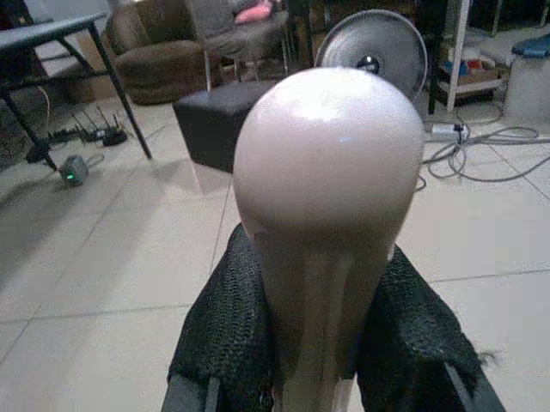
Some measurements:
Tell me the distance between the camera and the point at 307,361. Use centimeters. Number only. 6.6
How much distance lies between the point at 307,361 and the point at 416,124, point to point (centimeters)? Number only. 4.8
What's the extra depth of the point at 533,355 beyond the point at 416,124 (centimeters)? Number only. 62.1
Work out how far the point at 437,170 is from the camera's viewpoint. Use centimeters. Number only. 119.0
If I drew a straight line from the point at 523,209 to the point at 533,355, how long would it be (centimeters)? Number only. 45.6
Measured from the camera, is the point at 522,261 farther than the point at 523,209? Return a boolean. False
